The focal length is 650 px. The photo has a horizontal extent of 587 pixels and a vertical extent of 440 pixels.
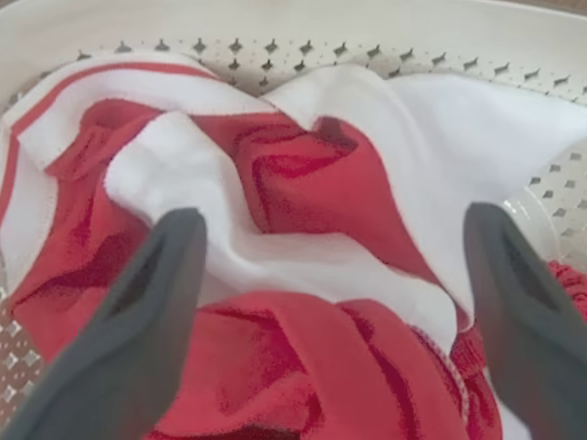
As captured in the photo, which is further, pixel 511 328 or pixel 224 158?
pixel 224 158

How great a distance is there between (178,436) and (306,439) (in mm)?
40

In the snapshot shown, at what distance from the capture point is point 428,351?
192 mm

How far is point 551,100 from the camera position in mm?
262

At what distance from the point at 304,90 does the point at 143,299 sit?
167mm

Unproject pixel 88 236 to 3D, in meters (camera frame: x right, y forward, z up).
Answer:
(-0.073, 0.240, -0.006)

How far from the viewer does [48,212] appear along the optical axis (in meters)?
0.236

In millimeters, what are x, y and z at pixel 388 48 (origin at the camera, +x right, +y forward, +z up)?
(36, 232, 63)

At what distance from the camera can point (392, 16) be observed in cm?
21.6

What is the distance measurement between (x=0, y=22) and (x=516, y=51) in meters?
0.173

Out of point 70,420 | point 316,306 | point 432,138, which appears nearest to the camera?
point 70,420

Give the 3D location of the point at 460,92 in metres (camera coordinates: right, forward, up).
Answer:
(0.068, 0.255, 0.051)

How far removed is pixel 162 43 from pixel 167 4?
0.022 metres

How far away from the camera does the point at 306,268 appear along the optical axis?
21.7 centimetres

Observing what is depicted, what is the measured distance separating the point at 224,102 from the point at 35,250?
8.6 centimetres

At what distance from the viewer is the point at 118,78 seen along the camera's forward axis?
226mm

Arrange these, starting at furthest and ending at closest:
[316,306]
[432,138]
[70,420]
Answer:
[432,138] → [316,306] → [70,420]

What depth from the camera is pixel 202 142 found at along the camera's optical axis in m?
0.234

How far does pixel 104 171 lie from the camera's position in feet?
0.773

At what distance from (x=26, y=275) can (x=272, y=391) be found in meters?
0.111

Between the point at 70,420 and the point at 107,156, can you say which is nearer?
the point at 70,420

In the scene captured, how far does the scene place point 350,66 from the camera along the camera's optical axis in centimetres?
23.9
